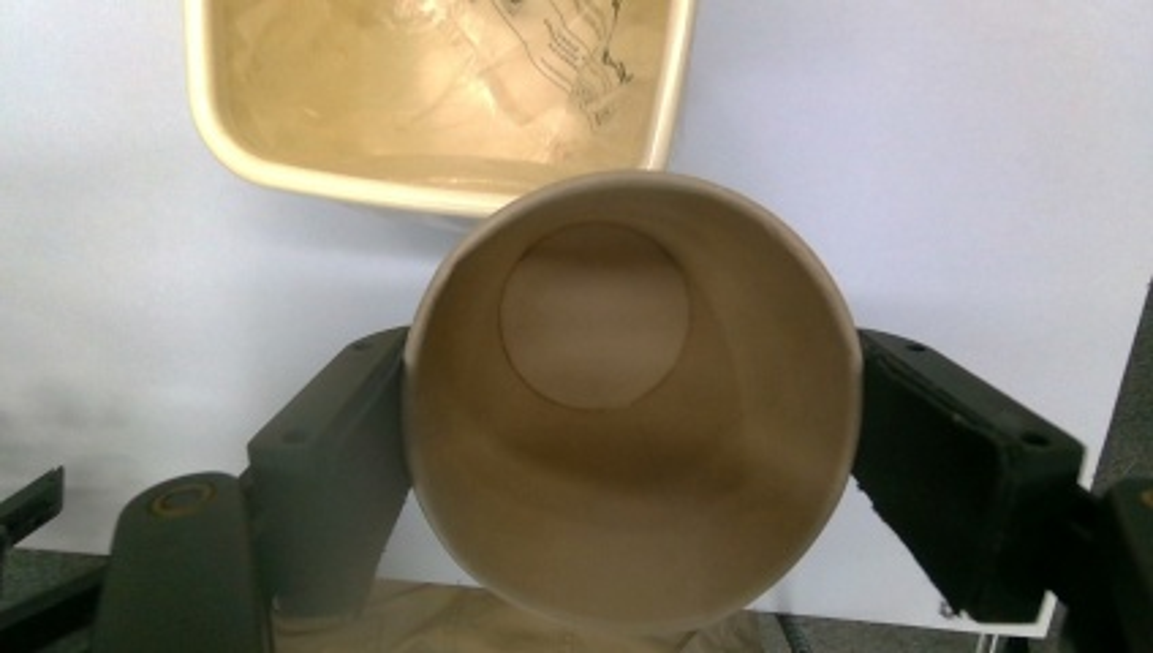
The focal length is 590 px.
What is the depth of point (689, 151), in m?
0.34
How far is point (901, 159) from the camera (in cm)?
34.0
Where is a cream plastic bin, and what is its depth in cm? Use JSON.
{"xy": [425, 104], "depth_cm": 32.1}
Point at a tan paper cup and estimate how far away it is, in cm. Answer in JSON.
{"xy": [634, 355], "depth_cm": 17.8}
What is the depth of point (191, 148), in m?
0.33
